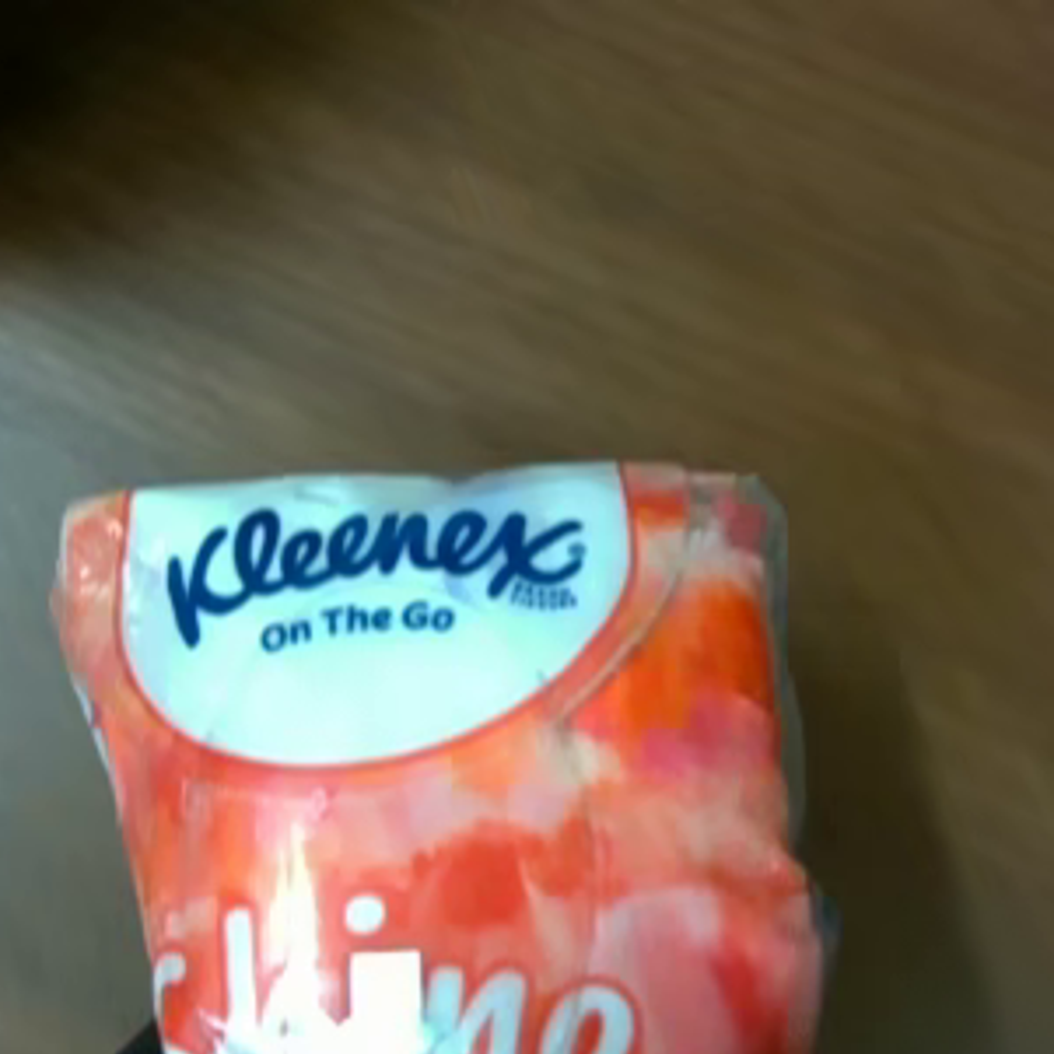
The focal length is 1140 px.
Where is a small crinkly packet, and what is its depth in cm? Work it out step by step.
Pixel: (432, 681)
Endpoints: (142, 900), (784, 844)
Span in the image = √((784 − 142)² + (900 − 844)²) = 644 px
True span ≈ 4.0 cm
Distance = focal length × true span / span in the image = 1140 × 4.0 / 644 = 7.1 cm
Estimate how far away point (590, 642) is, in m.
0.070
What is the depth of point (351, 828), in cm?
6.7
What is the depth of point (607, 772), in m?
0.068
